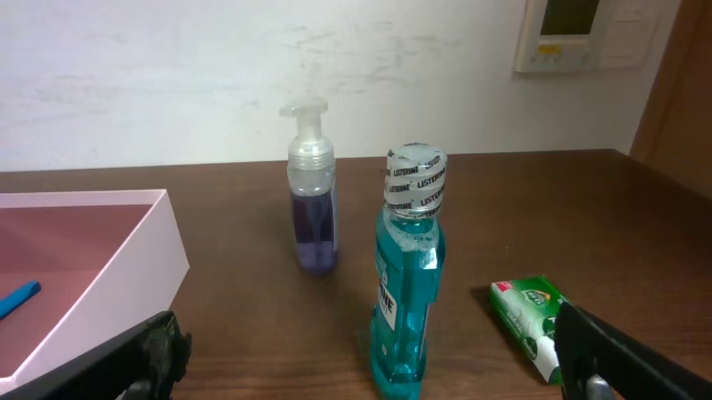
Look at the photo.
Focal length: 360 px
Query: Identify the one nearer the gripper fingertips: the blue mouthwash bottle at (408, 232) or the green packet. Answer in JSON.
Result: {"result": "blue mouthwash bottle"}
